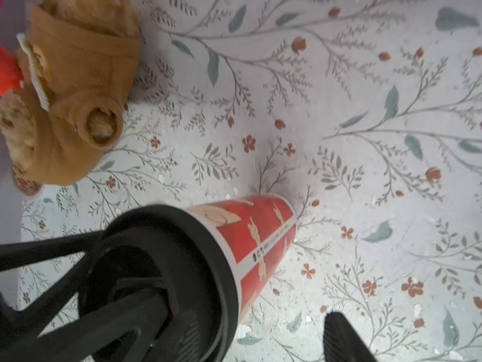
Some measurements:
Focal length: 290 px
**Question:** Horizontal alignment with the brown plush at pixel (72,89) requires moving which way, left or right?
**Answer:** Left.

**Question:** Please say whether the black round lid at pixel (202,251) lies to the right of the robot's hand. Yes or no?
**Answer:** No.

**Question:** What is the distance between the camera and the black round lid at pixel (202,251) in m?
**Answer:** 0.136 meters.

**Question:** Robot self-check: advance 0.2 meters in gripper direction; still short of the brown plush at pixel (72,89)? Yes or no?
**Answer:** Yes.

